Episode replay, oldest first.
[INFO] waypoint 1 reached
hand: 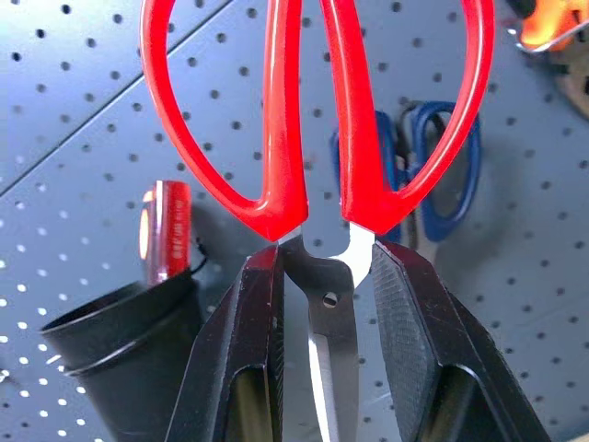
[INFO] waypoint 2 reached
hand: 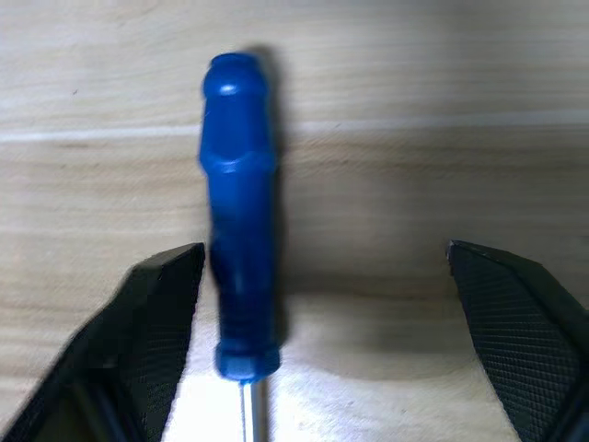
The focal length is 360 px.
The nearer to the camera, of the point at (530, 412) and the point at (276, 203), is the point at (530, 412).
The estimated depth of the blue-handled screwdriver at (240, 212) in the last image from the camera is 9.7 cm.
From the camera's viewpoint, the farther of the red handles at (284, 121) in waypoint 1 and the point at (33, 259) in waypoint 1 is the point at (33, 259) in waypoint 1.
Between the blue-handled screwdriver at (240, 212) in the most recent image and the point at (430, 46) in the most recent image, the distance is 7.8 cm.
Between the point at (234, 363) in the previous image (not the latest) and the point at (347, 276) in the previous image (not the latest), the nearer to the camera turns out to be the point at (234, 363) in the previous image (not the latest).
